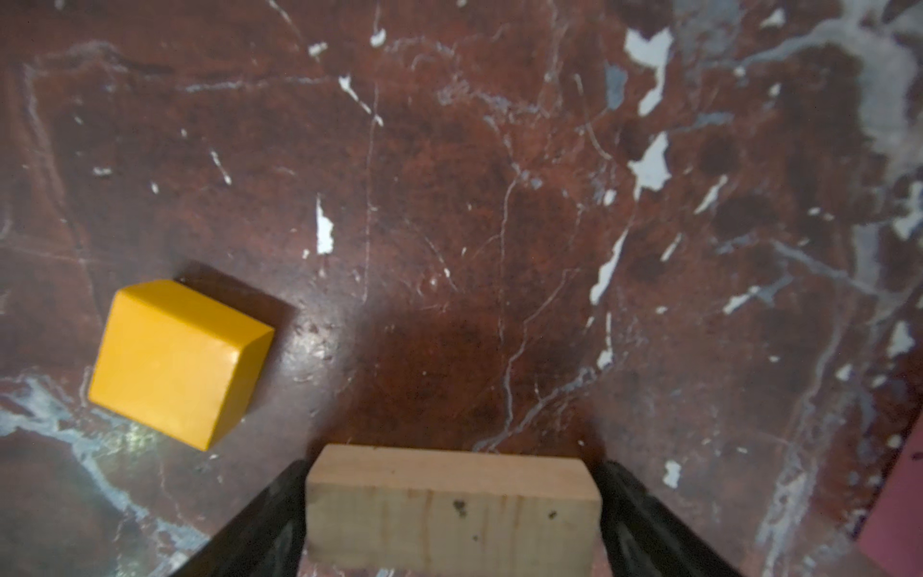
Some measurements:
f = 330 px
the orange cube lateral offset from jaws = left 63 millimeters
Vertical direction from the gripper axis to the orange cube in wrist view = up
distance, fingertips to the tan plank = 13 millimeters
